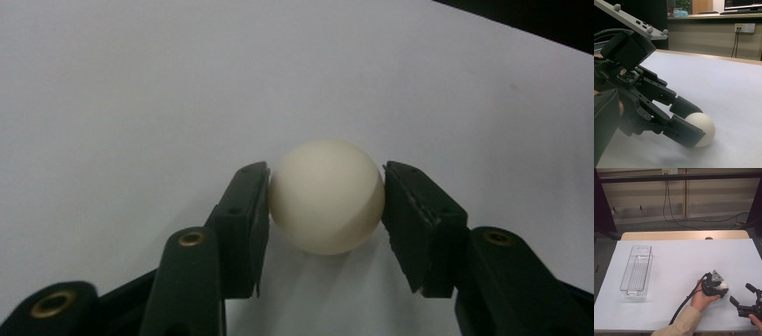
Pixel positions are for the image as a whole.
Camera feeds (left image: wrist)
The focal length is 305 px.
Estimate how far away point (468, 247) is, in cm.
6.3
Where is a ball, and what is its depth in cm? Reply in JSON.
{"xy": [325, 195], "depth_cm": 7.8}
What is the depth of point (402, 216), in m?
0.078
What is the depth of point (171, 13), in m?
0.201
